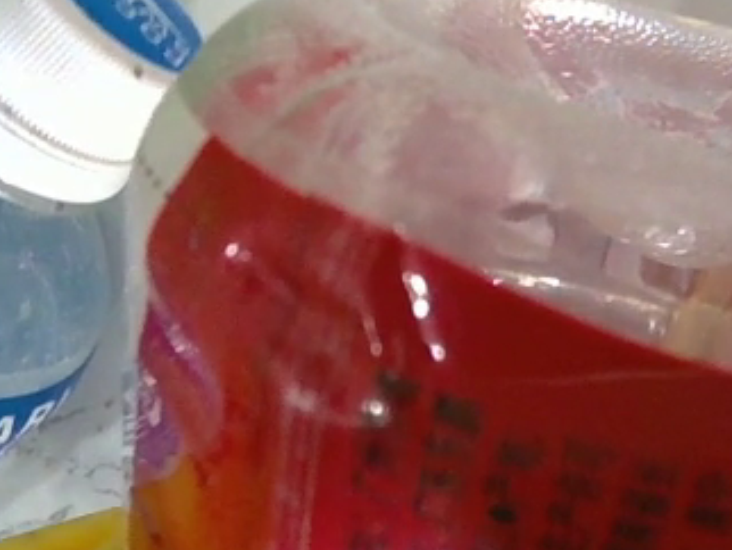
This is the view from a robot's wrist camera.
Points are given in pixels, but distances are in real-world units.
The direct distance between the spot at pixel <283, 3> and the spot at pixel <35, 69> works out to 5 cm.
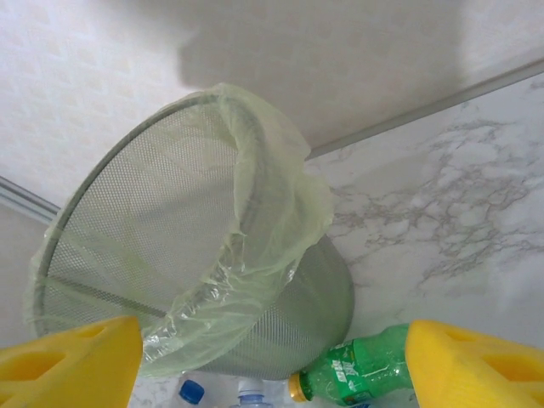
The direct distance between the spot at pixel <443, 78> and the spot at pixel <159, 135> works out to 44 cm.
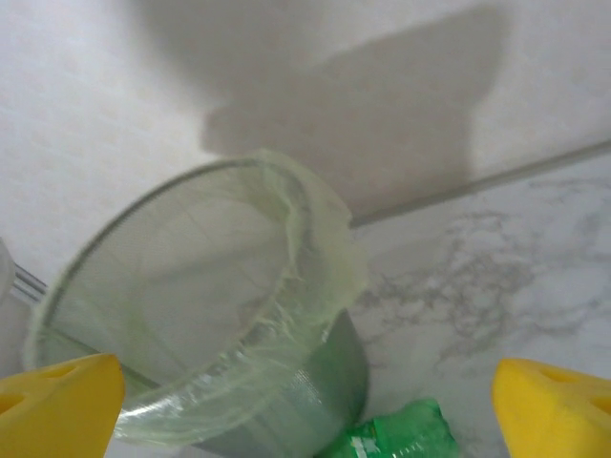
The direct distance between the spot at pixel <380, 33> and the spot at pixel <385, 380> works out to 44 cm.
